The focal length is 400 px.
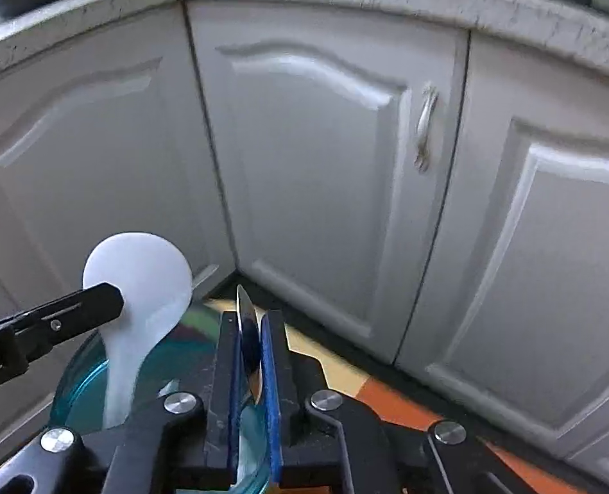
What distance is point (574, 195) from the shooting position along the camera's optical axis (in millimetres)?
361

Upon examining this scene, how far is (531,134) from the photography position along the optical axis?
1.182ft

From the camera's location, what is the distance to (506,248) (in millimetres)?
464

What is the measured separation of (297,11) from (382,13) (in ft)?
0.394

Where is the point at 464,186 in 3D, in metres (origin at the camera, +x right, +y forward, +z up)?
(0.199, 0.457, 0.071)

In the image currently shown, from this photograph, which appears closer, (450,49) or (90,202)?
(450,49)

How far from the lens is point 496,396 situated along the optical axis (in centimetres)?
64.1

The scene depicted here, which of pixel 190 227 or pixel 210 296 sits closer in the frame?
pixel 190 227

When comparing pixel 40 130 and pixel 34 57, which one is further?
pixel 40 130

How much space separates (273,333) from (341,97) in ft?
1.451

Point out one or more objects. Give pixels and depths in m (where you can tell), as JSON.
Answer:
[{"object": "teal glass container", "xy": [83, 386]}, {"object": "speckled countertop", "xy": [83, 26], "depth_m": 0.406}, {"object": "thin dark utensil", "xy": [246, 319], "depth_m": 0.119}]

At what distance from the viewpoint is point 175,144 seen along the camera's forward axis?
0.667 m

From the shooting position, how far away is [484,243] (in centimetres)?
48.5

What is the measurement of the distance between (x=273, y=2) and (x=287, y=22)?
0.034 m

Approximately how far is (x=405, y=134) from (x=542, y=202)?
0.616 feet

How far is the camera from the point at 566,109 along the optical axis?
1.032 ft

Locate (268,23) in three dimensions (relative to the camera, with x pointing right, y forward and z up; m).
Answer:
(-0.040, 0.473, 0.301)

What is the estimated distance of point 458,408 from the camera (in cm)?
73.1
